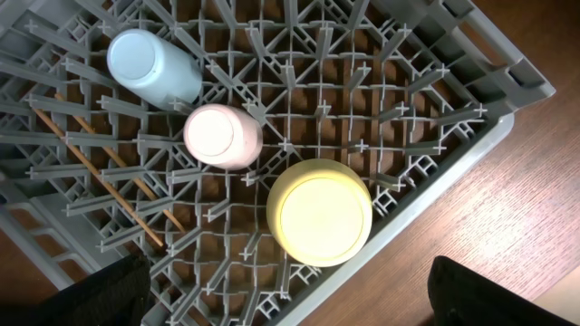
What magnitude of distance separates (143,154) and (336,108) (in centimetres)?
25.3

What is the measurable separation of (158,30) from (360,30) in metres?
0.255

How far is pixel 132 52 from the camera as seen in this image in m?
0.278

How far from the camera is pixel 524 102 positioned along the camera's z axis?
11.87 inches

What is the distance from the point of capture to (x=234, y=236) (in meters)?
0.377

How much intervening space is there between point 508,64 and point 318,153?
0.702 ft

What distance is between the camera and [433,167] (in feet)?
1.194

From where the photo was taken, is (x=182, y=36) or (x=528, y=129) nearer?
(x=182, y=36)

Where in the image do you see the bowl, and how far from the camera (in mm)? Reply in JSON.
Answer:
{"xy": [319, 211], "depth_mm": 292}

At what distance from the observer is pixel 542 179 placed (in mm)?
374

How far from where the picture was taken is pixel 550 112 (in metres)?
0.372

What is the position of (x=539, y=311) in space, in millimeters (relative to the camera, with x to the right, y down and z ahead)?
(52, 31, 61)

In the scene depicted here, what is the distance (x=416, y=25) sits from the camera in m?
0.346

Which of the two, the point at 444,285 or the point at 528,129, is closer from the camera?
the point at 444,285

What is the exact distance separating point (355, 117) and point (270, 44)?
0.139 m

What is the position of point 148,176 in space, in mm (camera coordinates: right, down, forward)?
(-179, 18, 376)

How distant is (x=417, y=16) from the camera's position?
1.077ft

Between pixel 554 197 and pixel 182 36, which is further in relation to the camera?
pixel 554 197
